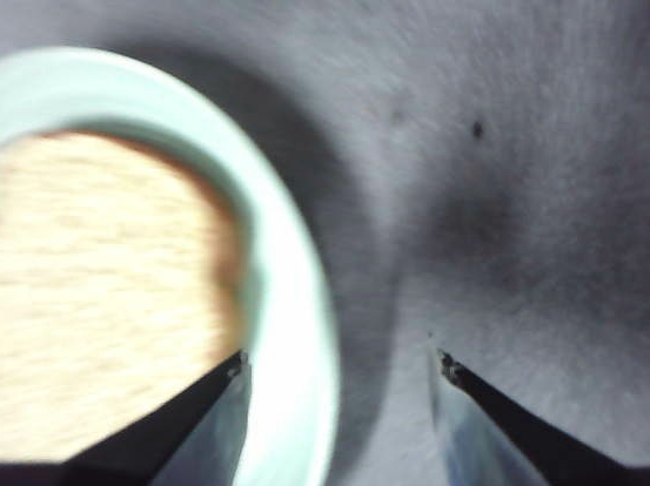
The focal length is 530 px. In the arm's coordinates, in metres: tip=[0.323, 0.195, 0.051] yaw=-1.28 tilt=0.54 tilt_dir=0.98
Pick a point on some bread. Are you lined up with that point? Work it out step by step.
Bread: at (87, 287)
Going straight down, the gripper lands at: (382, 347)
Gap right in the picture ≈ -0.097 m
Gap up in the picture ≈ 0.018 m
Picture right, in the arm's axes = (cos(yaw), sin(yaw)) = (cos(-1.28), sin(-1.28)) = (0.287, -0.958)
Picture up, in the arm's axes = (-sin(yaw), cos(yaw)) = (0.958, 0.287)
Move = gap right × picture right + gap up × picture up = -0.097 × (0.287, -0.958) + 0.018 × (0.958, 0.287) = (-0.011, 0.098) m
Goal = tip + move = (0.323, 0.195) + (-0.011, 0.098) = (0.312, 0.293) m
Distance to move = √((-0.011)² + 0.098²) = 0.099 m
Lined up (within 0.02 m)? 0.099 ≥ 0.02, so no
